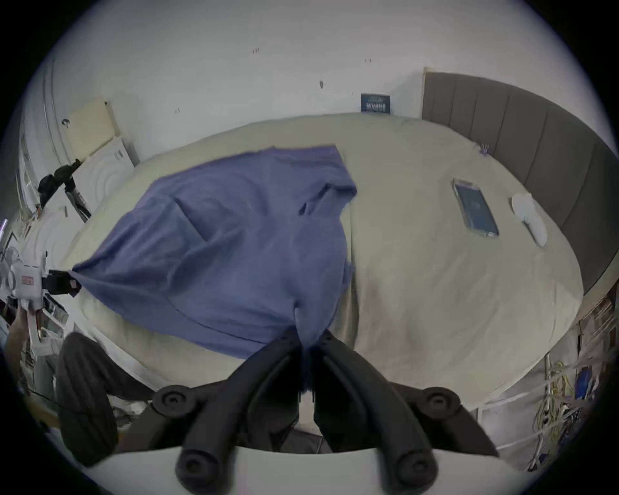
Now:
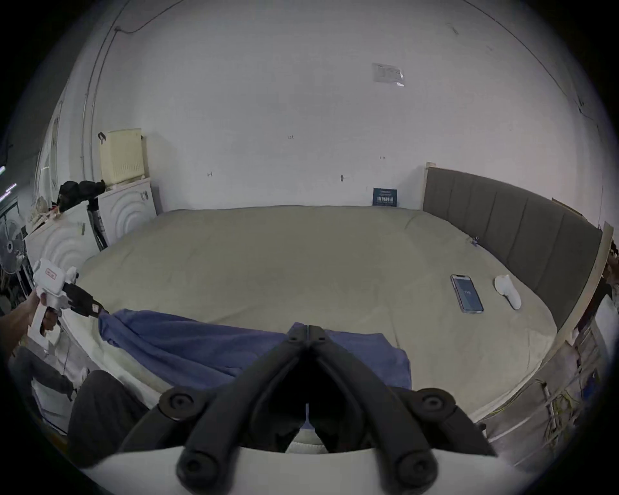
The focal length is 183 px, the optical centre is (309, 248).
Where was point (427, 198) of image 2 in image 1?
[426, 106]
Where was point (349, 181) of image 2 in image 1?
[331, 88]
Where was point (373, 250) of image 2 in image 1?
[346, 148]
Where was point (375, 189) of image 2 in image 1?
[363, 95]
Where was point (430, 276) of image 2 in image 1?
[422, 177]
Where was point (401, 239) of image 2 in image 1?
[386, 139]
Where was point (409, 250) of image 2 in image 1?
[395, 148]
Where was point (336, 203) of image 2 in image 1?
[318, 113]
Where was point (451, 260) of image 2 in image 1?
[453, 165]
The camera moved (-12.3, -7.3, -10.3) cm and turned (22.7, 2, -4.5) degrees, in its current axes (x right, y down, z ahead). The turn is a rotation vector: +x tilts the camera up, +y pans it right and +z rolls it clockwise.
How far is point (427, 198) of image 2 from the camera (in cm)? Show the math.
In image 1: (426, 106)
Lens distortion: too large to triangulate
Depth by eye: about 100.4 cm
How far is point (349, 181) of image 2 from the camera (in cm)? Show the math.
In image 1: (331, 88)
Lens distortion: too large to triangulate
Depth by eye: about 114.9 cm
